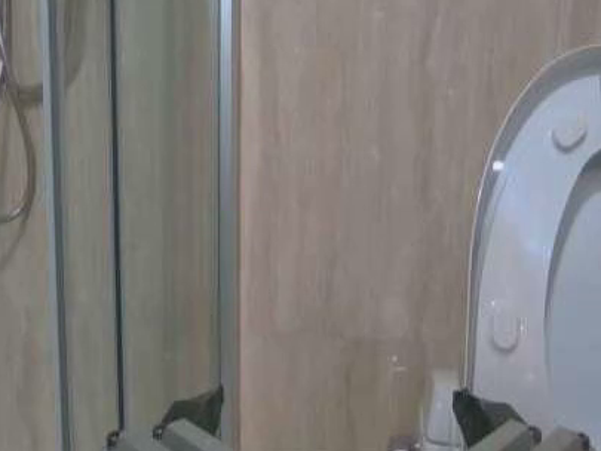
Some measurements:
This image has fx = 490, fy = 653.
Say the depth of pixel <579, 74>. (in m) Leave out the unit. 0.663
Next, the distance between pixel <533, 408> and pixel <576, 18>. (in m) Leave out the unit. 0.584
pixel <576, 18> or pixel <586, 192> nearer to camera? pixel <586, 192>
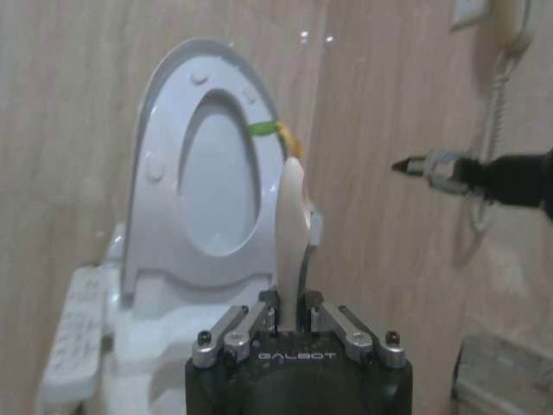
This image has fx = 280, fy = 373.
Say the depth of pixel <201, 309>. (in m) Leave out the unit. 0.656
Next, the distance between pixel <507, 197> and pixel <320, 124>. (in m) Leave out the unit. 0.865
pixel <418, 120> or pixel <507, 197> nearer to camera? pixel <507, 197>
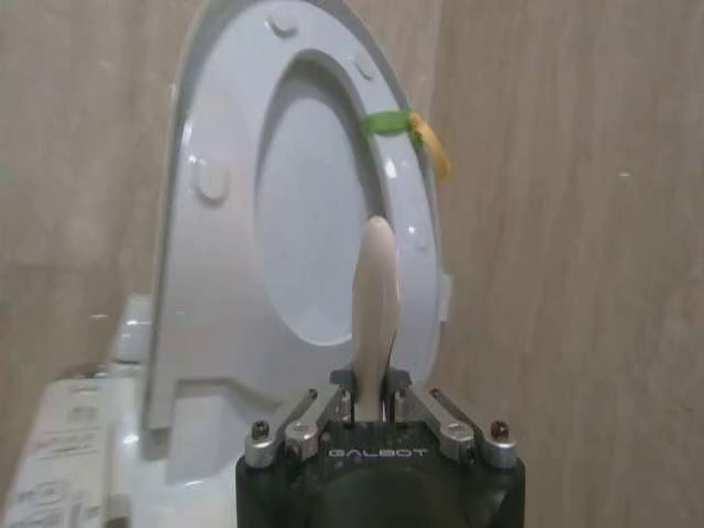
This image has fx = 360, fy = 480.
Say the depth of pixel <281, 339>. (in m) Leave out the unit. 0.409
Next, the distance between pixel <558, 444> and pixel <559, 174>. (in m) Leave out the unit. 0.401
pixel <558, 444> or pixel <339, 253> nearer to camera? pixel <339, 253>
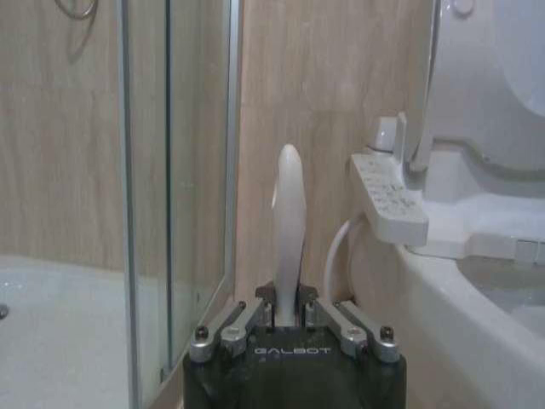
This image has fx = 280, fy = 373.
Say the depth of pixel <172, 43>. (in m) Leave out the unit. 0.479
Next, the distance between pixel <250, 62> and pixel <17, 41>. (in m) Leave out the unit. 0.749
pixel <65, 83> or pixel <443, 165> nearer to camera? pixel <443, 165>
